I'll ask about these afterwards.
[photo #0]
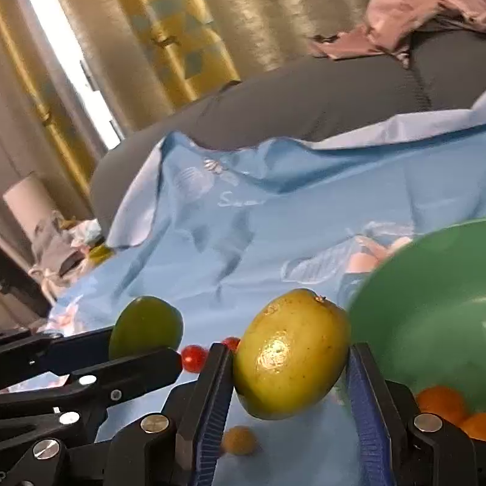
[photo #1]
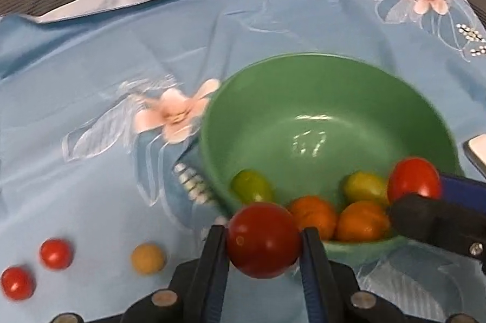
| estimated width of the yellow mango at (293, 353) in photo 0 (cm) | 3.2 |
